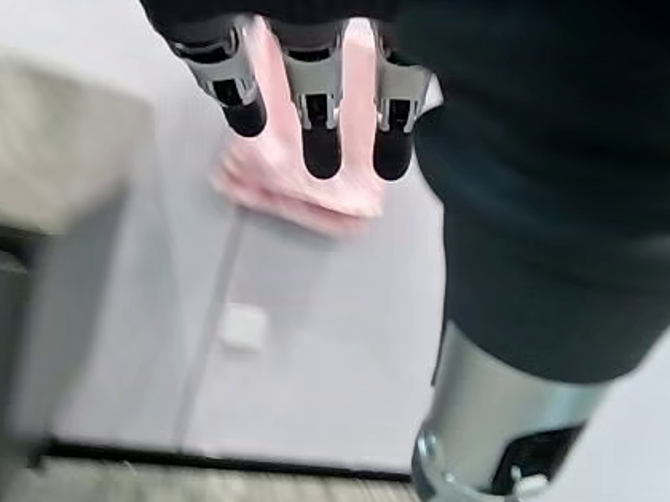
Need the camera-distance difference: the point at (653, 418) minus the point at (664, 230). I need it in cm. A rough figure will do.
Approximately 85 cm.
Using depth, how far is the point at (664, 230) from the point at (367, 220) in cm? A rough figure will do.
~80 cm
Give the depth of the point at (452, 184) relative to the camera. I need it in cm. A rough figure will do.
That's 7 cm.
